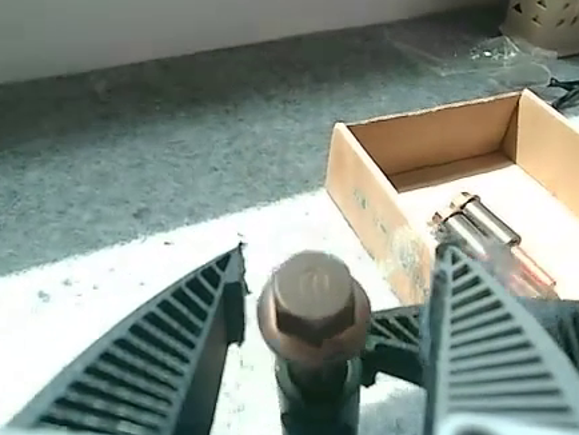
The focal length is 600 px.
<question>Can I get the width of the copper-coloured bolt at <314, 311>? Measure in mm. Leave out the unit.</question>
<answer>19</answer>
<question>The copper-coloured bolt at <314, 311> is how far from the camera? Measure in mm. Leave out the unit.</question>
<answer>99</answer>
